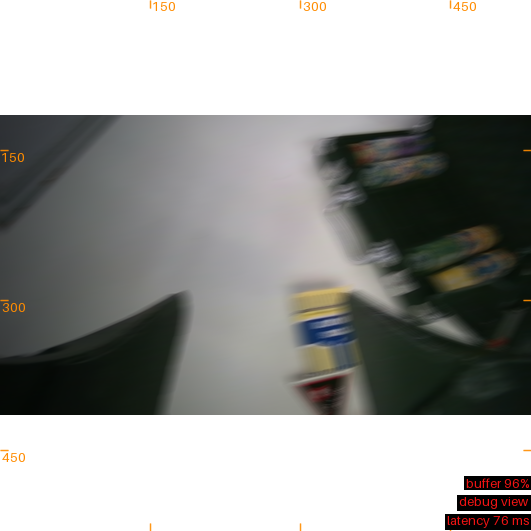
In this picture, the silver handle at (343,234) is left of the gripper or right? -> right
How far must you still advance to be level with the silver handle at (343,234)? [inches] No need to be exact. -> around 8 inches
